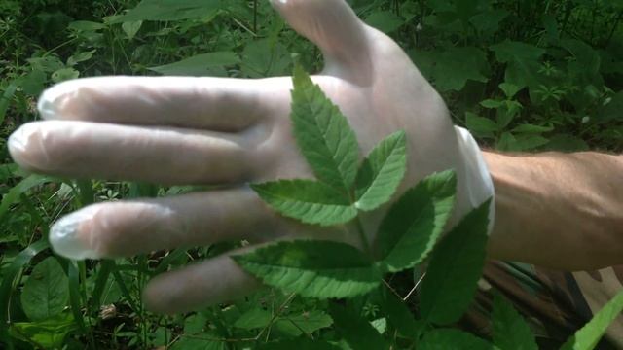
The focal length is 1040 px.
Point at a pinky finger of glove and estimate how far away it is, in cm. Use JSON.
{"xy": [199, 286], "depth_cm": 34.0}
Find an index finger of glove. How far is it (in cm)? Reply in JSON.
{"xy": [164, 101], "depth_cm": 34.3}
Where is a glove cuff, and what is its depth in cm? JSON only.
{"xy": [475, 174], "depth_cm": 42.3}
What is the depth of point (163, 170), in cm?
34.0
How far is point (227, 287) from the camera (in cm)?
34.5
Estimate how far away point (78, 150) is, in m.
0.325
